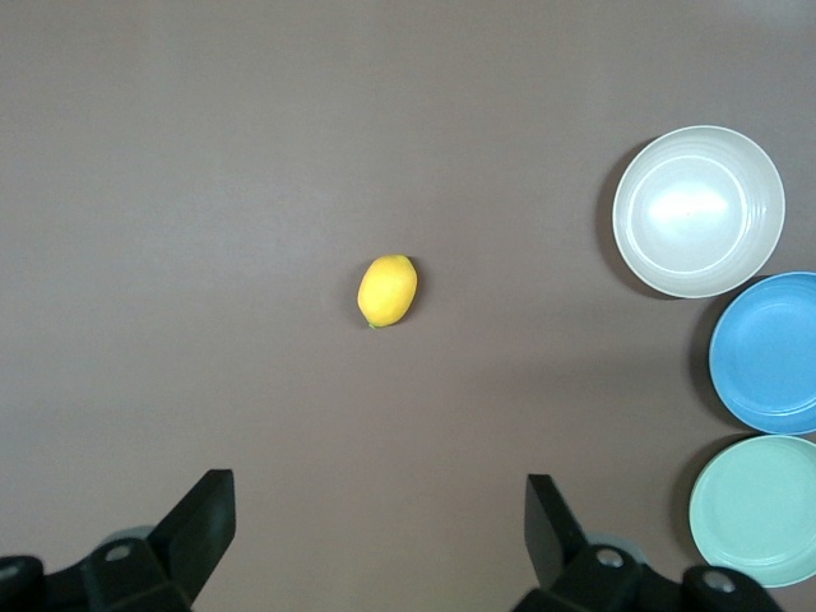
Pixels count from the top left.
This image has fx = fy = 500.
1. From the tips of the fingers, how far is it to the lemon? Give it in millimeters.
404 mm
